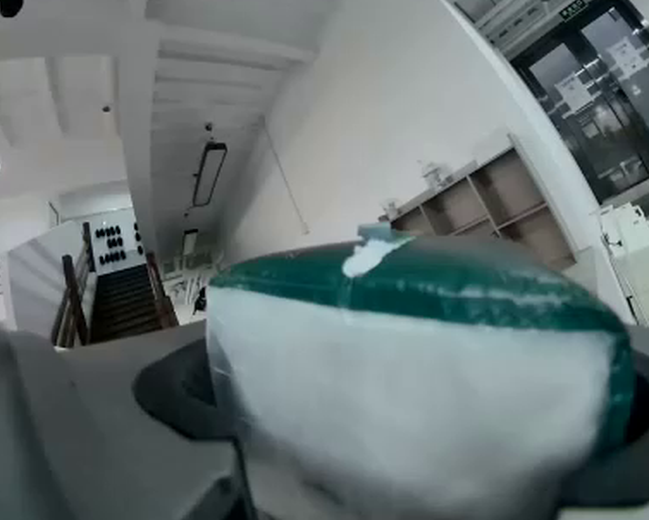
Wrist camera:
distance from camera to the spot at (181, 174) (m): 3.02
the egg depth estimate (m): Not in this picture
